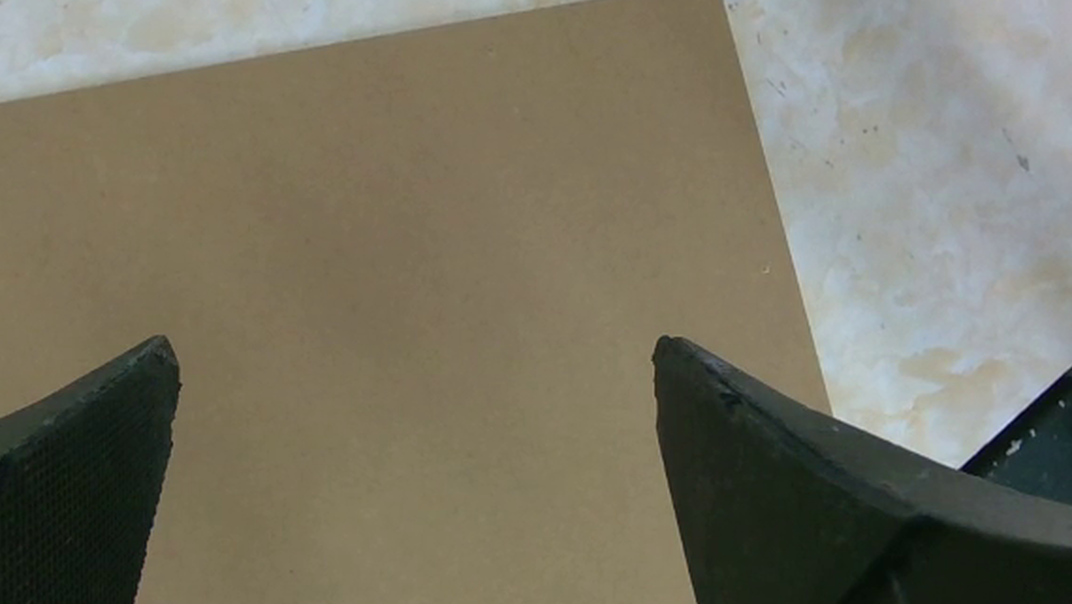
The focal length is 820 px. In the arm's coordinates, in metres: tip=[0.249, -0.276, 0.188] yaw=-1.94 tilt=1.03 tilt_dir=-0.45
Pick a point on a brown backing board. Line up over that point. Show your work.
Brown backing board: pixel (410, 221)
Where the gripper would land: (356, 372)
Gap right in the image: about 0.021 m
Gap up in the image: about 0.060 m
Image right, in the arm's axes = (cos(yaw), sin(yaw)) = (cos(-1.94), sin(-1.94)) = (-0.361, -0.933)
Image up, in the arm's axes = (-sin(yaw), cos(yaw)) = (0.933, -0.361)
Move = gap right * image right + gap up * image up = 0.021 * (-0.361, -0.933) + 0.060 * (0.933, -0.361) = (0.048, -0.041) m
Target = tip + move = (0.249, -0.276) + (0.048, -0.041) = (0.297, -0.317) m
Distance to move = sqrt(0.048^2 + (-0.041)^2) = 0.063 m
Lined up already (within 0.02 m)? 0.063 >= 0.02, so no
